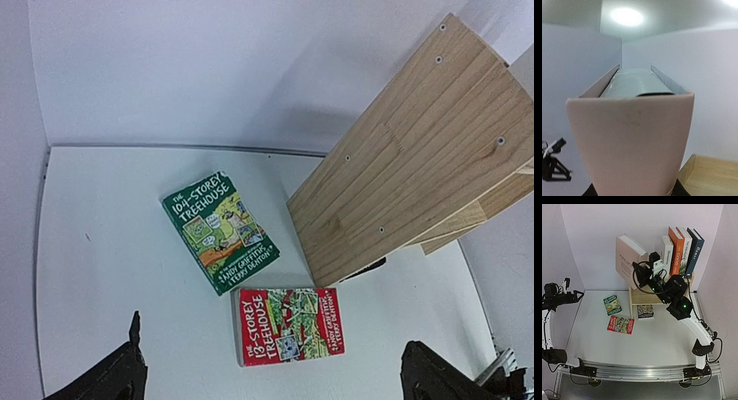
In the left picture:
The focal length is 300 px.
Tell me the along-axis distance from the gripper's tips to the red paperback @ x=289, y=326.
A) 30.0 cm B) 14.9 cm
A
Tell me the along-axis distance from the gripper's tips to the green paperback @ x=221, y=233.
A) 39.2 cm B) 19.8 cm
A
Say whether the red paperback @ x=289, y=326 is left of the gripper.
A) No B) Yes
A
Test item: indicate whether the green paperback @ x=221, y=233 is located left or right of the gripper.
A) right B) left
B
